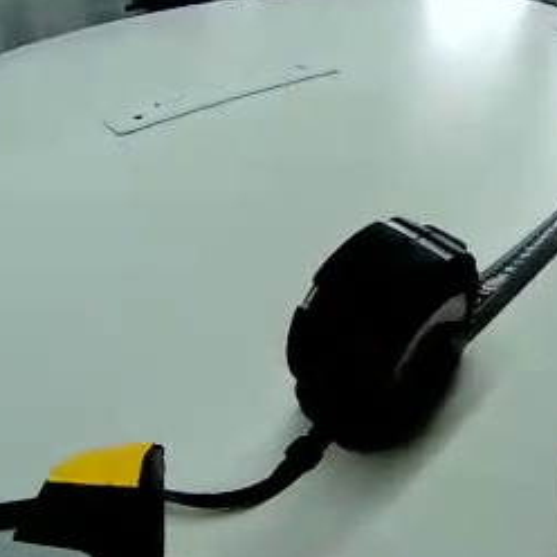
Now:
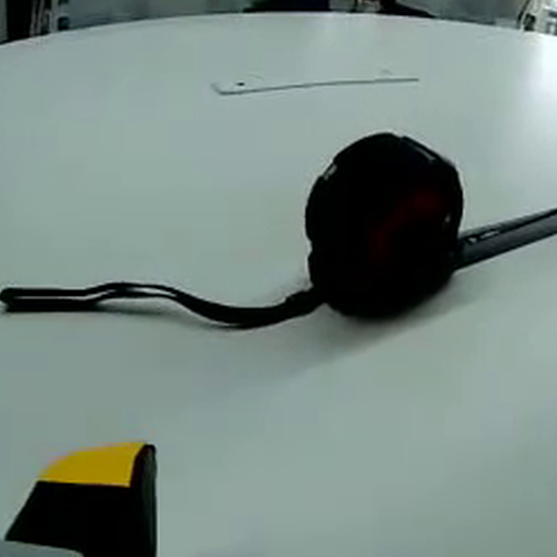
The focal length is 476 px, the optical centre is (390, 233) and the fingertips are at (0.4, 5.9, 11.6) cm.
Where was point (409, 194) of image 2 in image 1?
[425, 305]
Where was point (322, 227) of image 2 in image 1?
[311, 358]
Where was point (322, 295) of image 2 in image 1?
[327, 435]
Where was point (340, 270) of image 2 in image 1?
[344, 410]
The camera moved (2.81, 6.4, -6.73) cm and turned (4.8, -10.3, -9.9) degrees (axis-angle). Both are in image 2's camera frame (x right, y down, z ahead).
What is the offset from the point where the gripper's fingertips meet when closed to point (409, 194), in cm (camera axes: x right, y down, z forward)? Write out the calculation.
Match in image 1: (425, 305)
Lens distortion: small
Corrected for the turn = (425, 305) rotated by (-4.8, 10.3, 9.9) degrees = (497, 362)
Parallax in y = 362 - 194 = 168 px
Pixels from centre = 362 - 233 = 129 px
Depth = (focal length * move down - pixels from centre * move ahead) / parallax = (476 * 6.4 - 129 * (-6.73)) / 168 = (3046.4 - (-868.17)) / 168 = 3914.57 / 168 = 23.3 cm
Right of the camera = (x - centre x) * depth / focal length = (409 - 390) * 23.3 / 476 = 0.9 cm
Down from the camera = (y - centre y) * depth / focal length = (194 - 233) * 23.3 / 476 = -1.9 cm
From the fingertips = (right, down, depth) - fingertips = (0.9, -1.9, 23.3) - (0.4, 5.9, 11.6) = (0.5, -7.8, 11.7) cm
Between the fingers? no
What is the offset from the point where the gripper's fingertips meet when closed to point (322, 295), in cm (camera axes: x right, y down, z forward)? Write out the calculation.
Match in image 1: (327, 435)
Lens distortion: large, but it has little effect on this depth
Corrected for the turn = (327, 435) rotated by (-4.8, 10.3, 9.9) degrees = (374, 473)
Parallax in y = 473 - 295 = 178 px
Pixels from centre = 473 - 233 = 240 px
Depth = (focal length * move down - pixels from centre * move ahead) / parallax = (476 * 6.4 - 240 * (-6.73)) / 178 = (3046.4 - (-1615.2)) / 178 = 4661.6 / 178 = 26.2 cm
Right of the camera = (x - centre x) * depth / focal length = (322 - 390) * 26.2 / 476 = -3.7 cm
Down from the camera = (y - centre y) * depth / focal length = (295 - 233) * 26.2 / 476 = 3.4 cm
From the fingertips = (right, down, depth) - fingertips = (-3.7, 3.4, 26.2) - (0.4, 5.9, 11.6) = (-4.1, -2.5, 14.6) cm
Between the fingers? no
